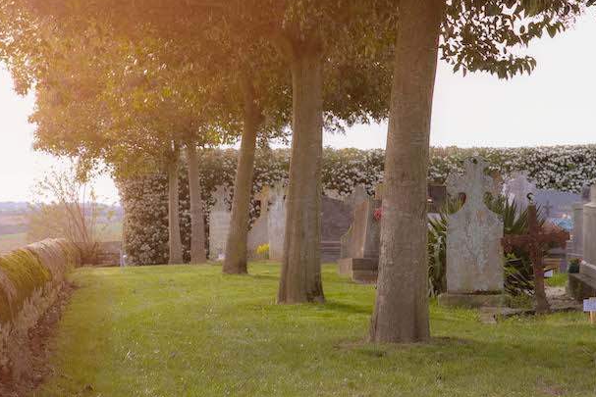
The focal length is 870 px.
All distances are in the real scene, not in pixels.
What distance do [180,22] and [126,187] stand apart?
18.6 meters

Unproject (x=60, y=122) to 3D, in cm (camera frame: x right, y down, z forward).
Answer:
(-751, -242, 2746)

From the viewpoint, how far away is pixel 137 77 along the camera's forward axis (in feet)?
70.4

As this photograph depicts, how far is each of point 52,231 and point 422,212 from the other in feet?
77.8

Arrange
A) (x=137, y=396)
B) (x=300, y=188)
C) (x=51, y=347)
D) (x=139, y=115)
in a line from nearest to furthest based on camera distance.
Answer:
(x=137, y=396)
(x=51, y=347)
(x=300, y=188)
(x=139, y=115)

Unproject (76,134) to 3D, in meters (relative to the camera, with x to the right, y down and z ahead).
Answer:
(-6.95, -2.00, 27.23)

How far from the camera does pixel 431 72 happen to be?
954 centimetres

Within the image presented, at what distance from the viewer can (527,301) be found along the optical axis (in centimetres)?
1441

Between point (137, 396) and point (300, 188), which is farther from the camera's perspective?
point (300, 188)

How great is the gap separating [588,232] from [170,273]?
1032 centimetres

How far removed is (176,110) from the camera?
970 inches

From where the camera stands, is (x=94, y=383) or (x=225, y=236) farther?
(x=225, y=236)

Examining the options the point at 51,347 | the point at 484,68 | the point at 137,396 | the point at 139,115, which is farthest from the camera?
the point at 139,115

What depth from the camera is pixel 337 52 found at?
14668mm

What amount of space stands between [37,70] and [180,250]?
13.1 meters

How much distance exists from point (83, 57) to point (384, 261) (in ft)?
31.5

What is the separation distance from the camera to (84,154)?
28.8 meters

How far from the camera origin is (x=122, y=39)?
13865mm

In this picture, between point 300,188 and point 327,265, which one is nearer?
point 300,188

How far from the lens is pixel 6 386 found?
274 inches

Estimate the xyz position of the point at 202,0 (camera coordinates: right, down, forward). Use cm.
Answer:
(-135, -281, 1233)

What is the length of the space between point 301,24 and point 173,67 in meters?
3.90

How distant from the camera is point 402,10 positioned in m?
9.67
